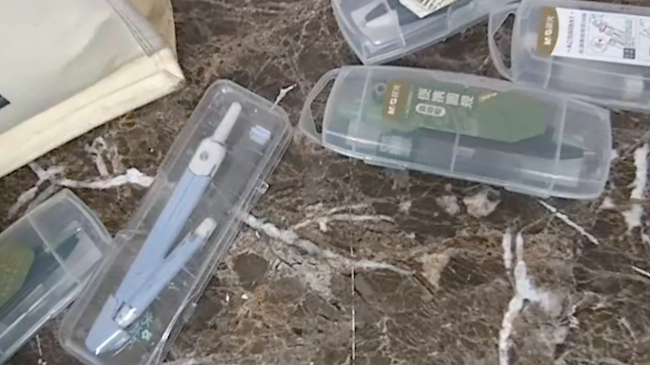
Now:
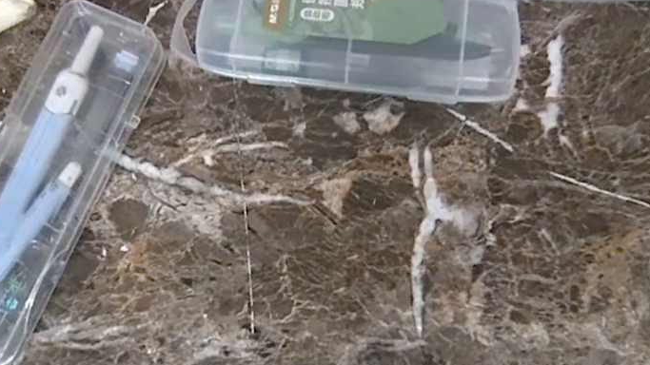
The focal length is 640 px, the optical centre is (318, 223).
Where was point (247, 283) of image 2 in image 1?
[351, 339]
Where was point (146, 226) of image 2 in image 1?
[265, 279]
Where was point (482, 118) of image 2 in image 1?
[571, 212]
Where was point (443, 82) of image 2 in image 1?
[539, 177]
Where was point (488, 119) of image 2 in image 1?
[577, 213]
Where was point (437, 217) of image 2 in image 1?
[525, 296]
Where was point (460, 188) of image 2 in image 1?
[547, 273]
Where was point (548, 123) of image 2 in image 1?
[632, 221]
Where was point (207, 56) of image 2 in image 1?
[330, 137]
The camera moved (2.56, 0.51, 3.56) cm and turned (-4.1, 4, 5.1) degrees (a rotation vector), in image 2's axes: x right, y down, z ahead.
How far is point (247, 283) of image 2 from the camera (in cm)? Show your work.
In image 1: (351, 339)
Lens distortion: small, but non-square pixels can throw off triangulation
Depth: about 25.1 cm
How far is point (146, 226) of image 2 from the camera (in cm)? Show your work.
In image 1: (265, 279)
Lens distortion: small
Without the rotation = (265, 279) rotated by (4.1, -4, -5.1) degrees = (223, 240)
Disparity in x = 223 - 146 = 77 px
Pixels from centre = 223 - 318 = -95 px
Depth = (focal length * move right - pixels from centre * move ahead) / disparity = (640 * 2.56 - (-95) * 3.56) / 77 = (1638.4 - (-338.2)) / 77 = 1976.6 / 77 = 25.7 cm
